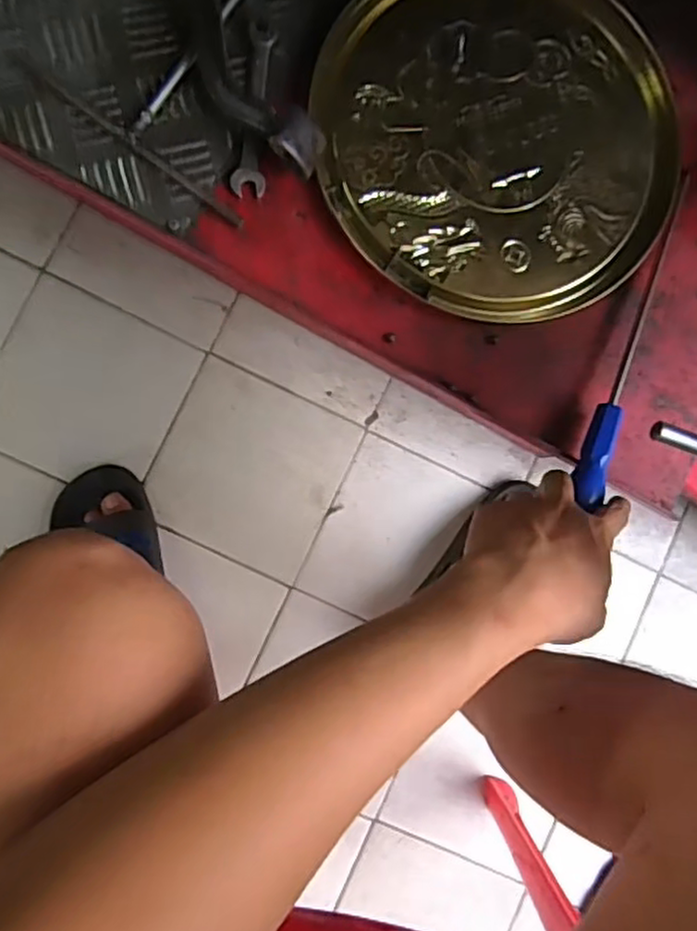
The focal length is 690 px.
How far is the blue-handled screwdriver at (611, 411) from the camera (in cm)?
48.4
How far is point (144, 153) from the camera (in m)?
0.450
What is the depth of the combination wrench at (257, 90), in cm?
46.7
